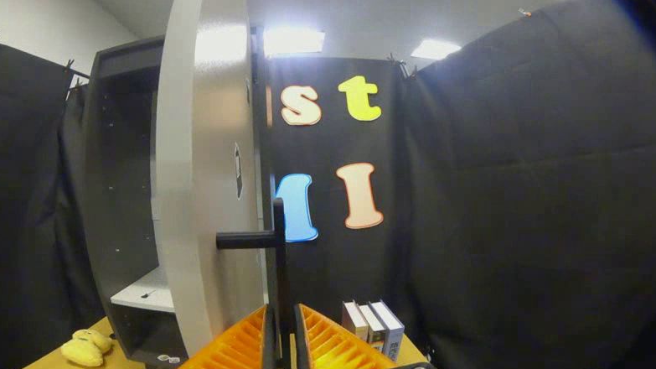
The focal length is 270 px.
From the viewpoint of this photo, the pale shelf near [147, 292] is 47.3 centimetres away.
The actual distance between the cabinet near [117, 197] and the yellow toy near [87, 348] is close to 52.4 centimetres.
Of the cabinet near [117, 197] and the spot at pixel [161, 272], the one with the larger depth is the spot at pixel [161, 272].
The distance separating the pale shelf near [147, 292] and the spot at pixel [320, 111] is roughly 113.4 centimetres.
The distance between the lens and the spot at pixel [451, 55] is 98.9 centimetres.
